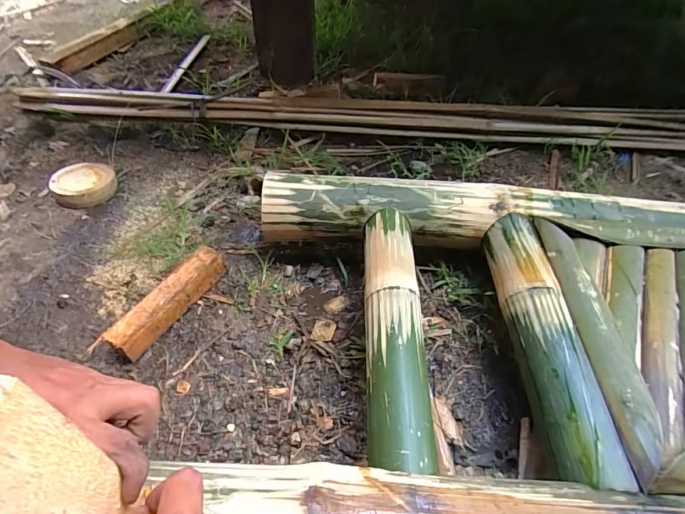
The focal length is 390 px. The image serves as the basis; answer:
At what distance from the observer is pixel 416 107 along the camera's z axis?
863 millimetres

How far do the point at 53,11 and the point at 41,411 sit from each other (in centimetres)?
172.2

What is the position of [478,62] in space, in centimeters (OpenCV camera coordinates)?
(49.0, -70.2, 140.4)

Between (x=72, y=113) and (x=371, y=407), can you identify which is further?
(x=72, y=113)

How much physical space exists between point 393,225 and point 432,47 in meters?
1.072

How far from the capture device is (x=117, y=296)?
57.0cm

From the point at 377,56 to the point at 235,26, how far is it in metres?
0.517

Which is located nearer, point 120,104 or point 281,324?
point 281,324

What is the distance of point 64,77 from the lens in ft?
3.280

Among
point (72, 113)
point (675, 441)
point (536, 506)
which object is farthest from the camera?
point (72, 113)

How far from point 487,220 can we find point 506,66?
91.6cm

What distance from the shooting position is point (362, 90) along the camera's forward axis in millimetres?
1052

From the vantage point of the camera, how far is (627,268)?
0.505 m

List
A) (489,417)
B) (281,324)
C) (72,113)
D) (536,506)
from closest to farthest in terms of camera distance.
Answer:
(536,506), (489,417), (281,324), (72,113)

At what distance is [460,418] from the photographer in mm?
473

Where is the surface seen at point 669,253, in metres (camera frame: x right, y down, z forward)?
(0.442, -0.005, 0.526)

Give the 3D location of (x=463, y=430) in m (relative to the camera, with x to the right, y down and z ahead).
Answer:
(0.143, 0.206, 0.461)

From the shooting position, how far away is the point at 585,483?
337 mm

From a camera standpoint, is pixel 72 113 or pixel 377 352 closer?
pixel 377 352

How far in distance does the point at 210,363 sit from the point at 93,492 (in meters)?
0.302

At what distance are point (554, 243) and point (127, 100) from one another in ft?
2.778

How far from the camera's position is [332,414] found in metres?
0.472

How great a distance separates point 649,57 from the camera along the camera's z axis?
1.355 meters
